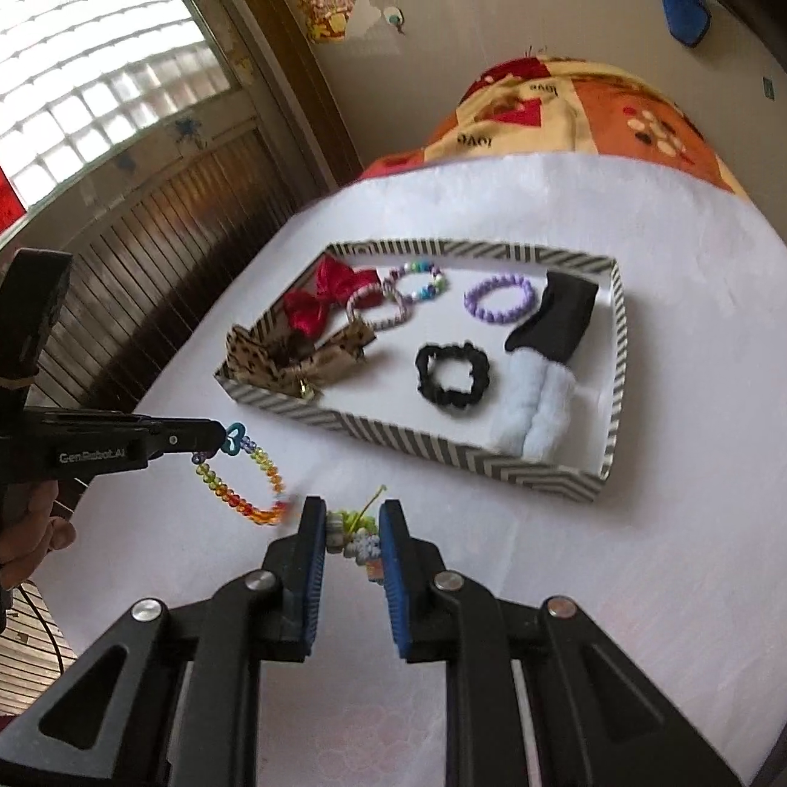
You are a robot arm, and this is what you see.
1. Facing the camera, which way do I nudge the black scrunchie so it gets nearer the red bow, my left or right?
Right.
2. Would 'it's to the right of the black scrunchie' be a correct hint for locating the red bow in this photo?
No.
